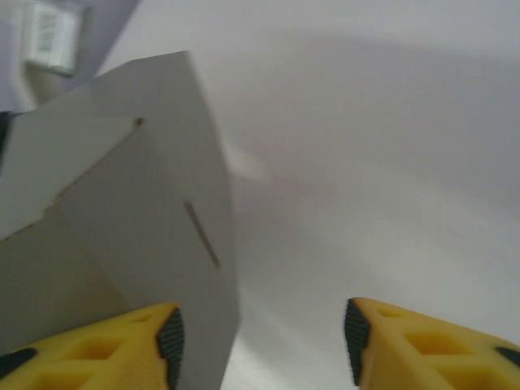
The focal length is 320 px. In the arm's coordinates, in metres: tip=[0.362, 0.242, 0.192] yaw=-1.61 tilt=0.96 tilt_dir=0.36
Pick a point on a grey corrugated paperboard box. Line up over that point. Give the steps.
Grey corrugated paperboard box: pixel (103, 186)
Spot straight below the gripper: (375, 321)
Gap right in the image ≈ -0.025 m
Gap up in the image ≈ 0.031 m
Image right, in the arm's axes = (cos(yaw), sin(yaw)) = (cos(-1.61), sin(-1.61)) = (-0.039, -0.999)
Image up, in the arm's axes = (-sin(yaw), cos(yaw)) = (0.999, -0.039)
Move = gap right × image right + gap up × image up = -0.025 × (-0.039, -0.999) + 0.031 × (0.999, -0.039) = (0.032, 0.024) m
Goal = tip + move = (0.362, 0.242) + (0.032, 0.024) = (0.394, 0.266) m
Distance to move = √(0.032² + 0.024²) = 0.040 m
Lined up before the move (within 0.02 m)? 0.040 ≥ 0.02, so no
